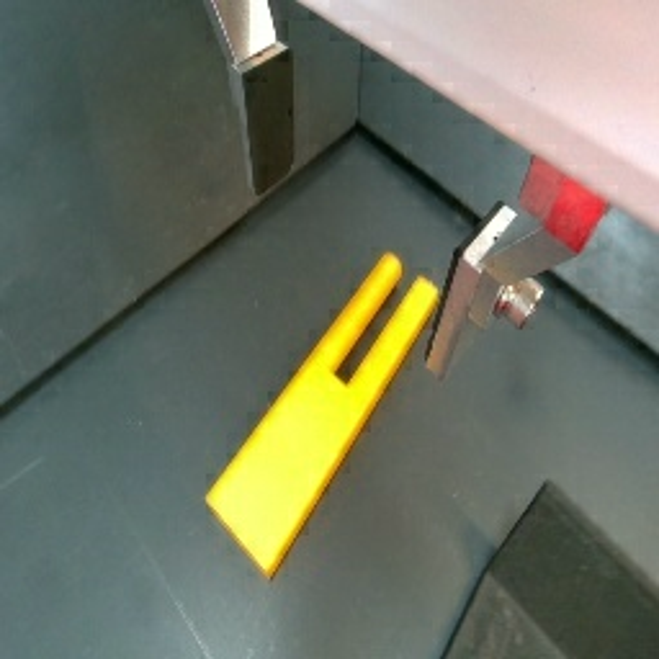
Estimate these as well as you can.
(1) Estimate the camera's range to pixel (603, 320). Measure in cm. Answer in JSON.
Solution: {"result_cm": 25.4}
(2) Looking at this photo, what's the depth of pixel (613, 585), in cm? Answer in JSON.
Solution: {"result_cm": 15.6}
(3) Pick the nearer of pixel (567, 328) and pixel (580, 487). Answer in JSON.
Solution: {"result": "pixel (580, 487)"}
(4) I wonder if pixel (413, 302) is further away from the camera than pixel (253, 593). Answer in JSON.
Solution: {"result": true}
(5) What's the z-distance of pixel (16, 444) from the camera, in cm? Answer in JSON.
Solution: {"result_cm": 19.8}
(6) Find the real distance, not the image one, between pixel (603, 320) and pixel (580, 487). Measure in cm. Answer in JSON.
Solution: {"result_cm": 9.4}
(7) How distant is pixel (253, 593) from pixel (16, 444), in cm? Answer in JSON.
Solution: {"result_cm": 13.1}
